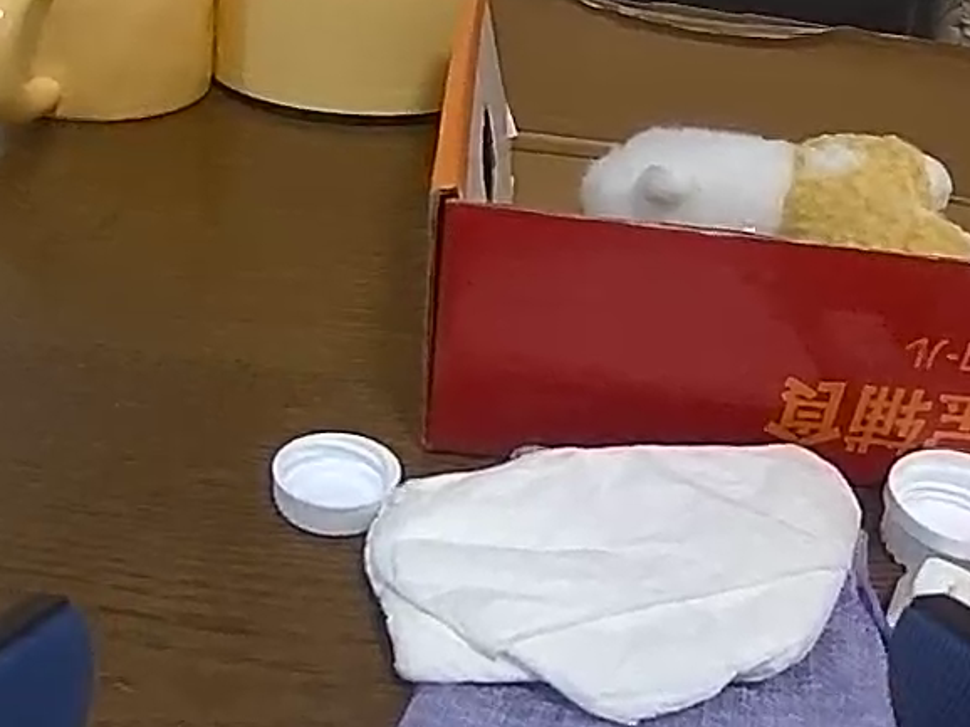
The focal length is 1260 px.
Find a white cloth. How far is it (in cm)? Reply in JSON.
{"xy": [635, 581], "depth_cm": 25.3}
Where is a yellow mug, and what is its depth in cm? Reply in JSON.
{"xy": [94, 20], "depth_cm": 48.1}
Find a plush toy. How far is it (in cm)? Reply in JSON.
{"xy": [878, 195], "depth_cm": 35.9}
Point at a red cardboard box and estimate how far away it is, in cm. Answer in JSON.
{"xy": [561, 331], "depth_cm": 29.7}
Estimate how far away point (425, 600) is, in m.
0.25
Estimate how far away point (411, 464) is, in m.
0.31
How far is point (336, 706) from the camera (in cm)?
23.9
